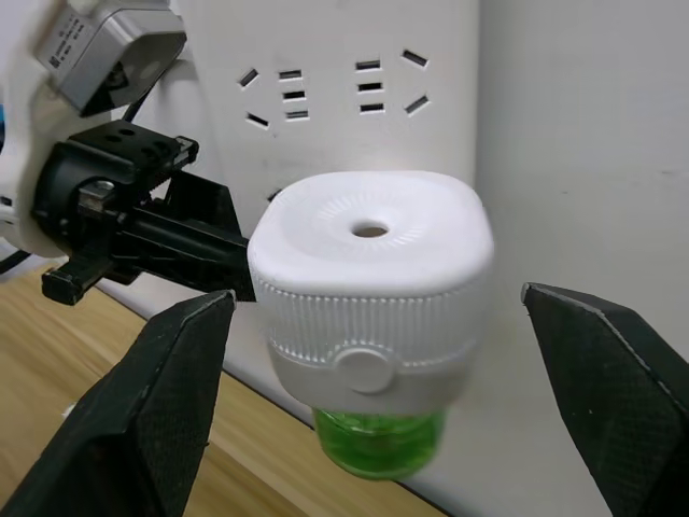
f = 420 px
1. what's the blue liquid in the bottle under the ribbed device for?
The liquid is green, not blue, and the photo doesn't say what it's for.
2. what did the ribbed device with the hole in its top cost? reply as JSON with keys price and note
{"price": null, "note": "can't tell the price from a photo"}
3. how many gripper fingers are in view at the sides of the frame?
Two gripper fingers are in view, one on each side.
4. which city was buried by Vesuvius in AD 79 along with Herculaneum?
Pompeii
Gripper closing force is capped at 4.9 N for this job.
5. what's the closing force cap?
4.9 N
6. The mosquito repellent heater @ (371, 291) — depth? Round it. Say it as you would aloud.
Eight centimetres
